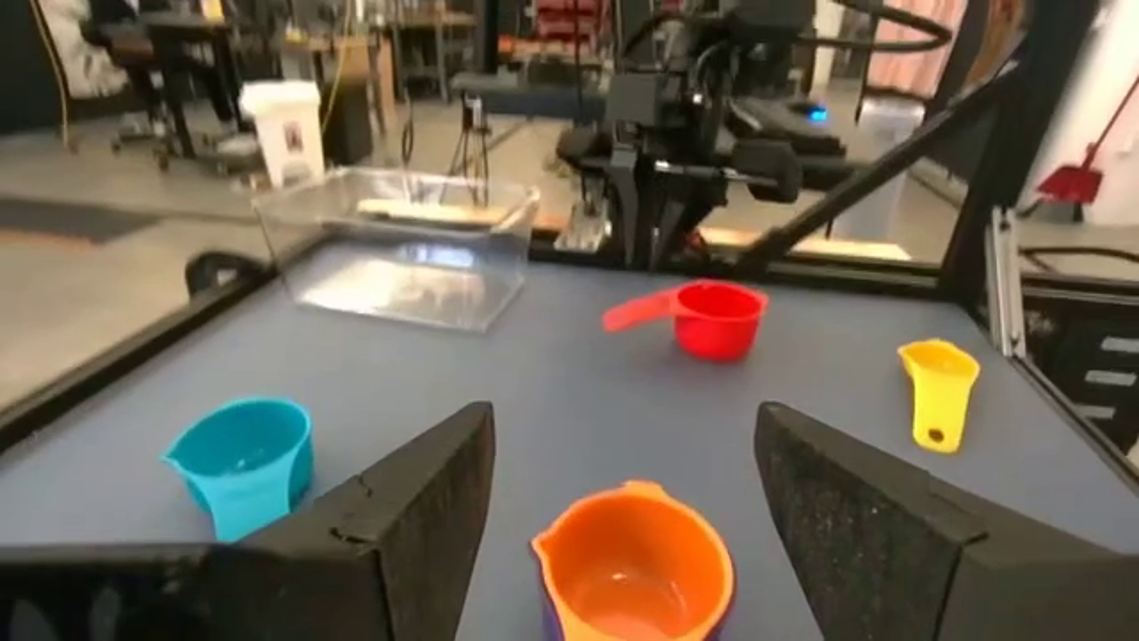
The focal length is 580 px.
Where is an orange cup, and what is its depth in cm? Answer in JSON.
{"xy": [638, 576], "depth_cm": 28.0}
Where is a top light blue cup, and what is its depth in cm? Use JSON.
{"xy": [239, 456], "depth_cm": 35.5}
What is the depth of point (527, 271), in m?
0.656
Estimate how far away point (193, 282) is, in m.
0.584
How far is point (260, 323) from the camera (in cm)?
52.7
